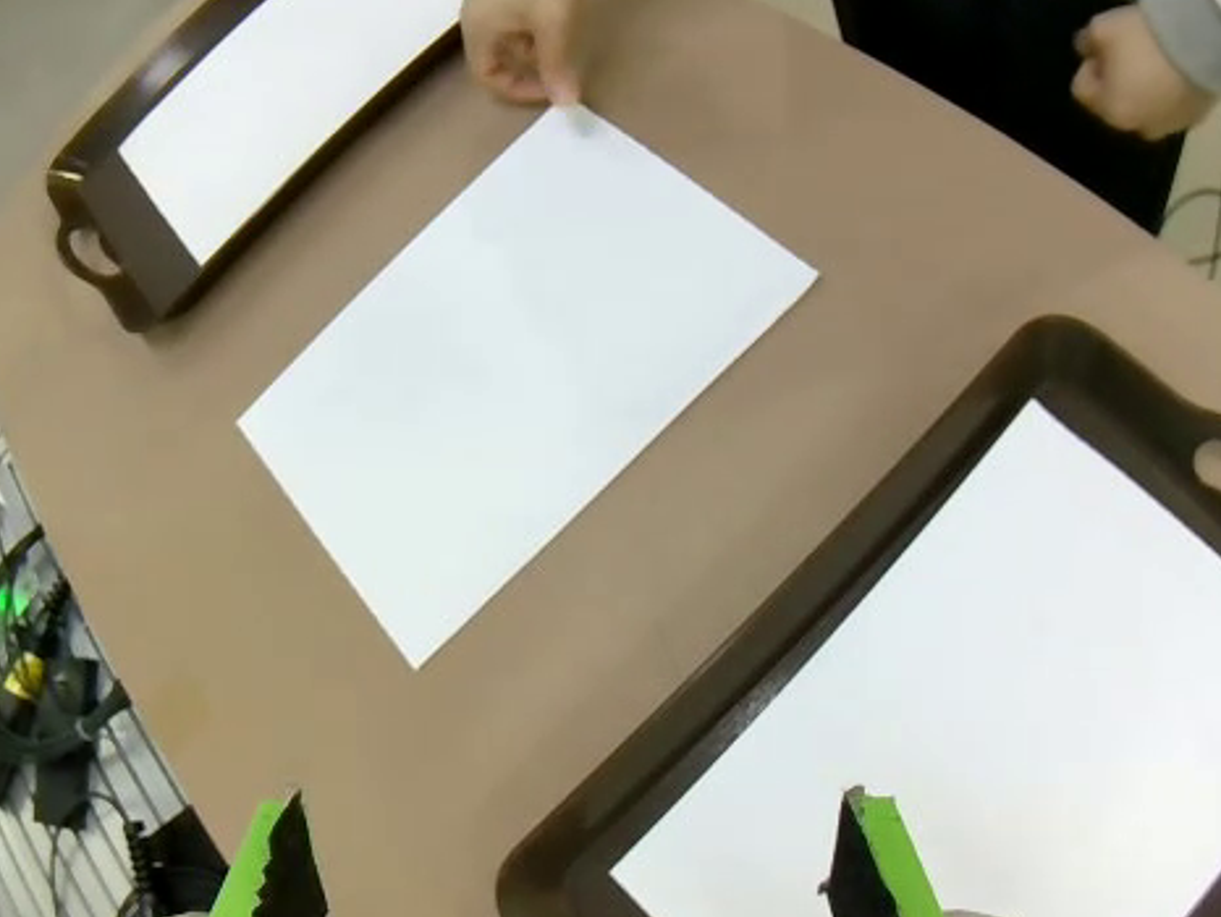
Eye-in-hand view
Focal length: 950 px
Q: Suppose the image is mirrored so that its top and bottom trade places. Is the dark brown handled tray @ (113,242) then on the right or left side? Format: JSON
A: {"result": "left"}
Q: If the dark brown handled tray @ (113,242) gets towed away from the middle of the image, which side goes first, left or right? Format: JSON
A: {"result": "left"}
